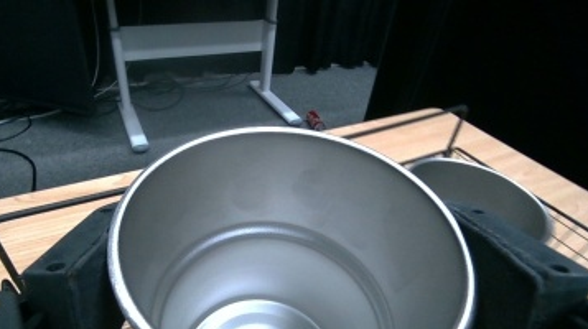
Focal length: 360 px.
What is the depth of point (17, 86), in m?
1.50
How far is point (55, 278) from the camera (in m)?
0.06
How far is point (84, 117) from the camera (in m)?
1.69
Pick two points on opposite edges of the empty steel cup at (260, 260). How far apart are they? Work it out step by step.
Actual span ≈ 6.9 cm
Opposite edges: (107, 260), (471, 260)
Span in the image = 471 - 107 = 364 px
